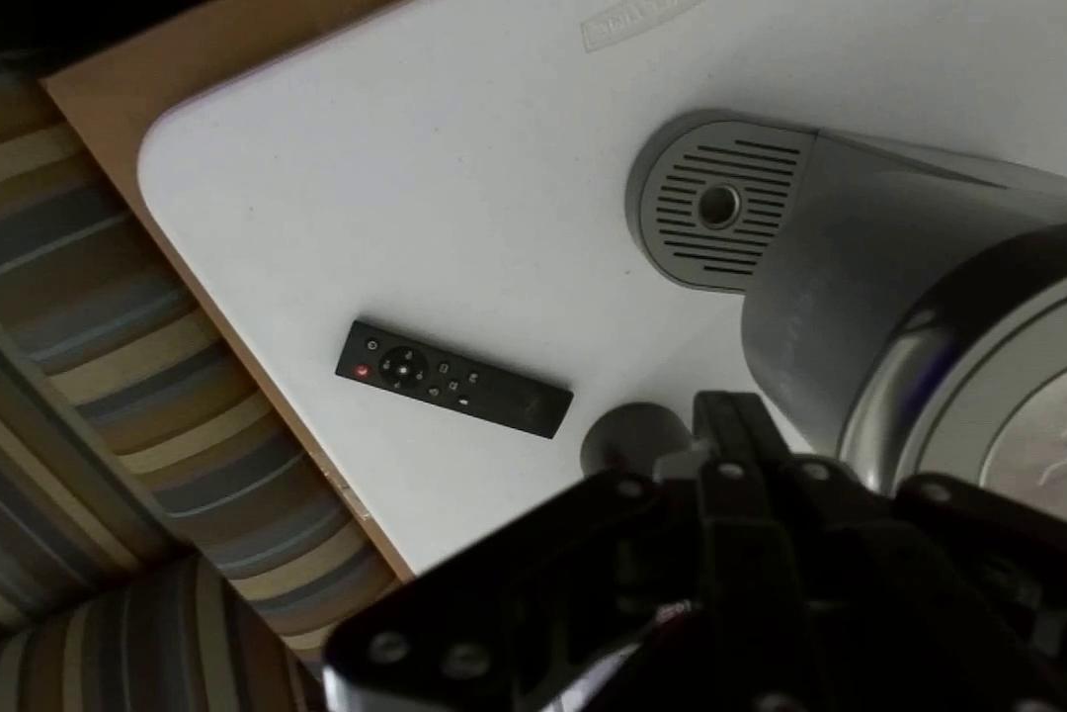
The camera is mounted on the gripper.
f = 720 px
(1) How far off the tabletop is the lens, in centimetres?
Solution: 45.0 cm
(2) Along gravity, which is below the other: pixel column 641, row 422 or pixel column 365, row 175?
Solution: Pixel column 365, row 175
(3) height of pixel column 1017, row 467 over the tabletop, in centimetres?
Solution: 31.0 cm
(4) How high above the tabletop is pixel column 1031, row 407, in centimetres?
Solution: 31.0 cm
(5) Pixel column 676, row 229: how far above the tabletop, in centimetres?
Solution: 1.7 cm
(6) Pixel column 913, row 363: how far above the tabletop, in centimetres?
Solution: 29.8 cm
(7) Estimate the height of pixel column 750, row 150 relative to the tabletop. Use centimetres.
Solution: 1.9 cm
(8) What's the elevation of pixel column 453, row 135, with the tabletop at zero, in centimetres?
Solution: 0.0 cm
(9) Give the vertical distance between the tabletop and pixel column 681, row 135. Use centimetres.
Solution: 1.9 cm
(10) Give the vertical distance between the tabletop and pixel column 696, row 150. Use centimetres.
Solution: 1.9 cm
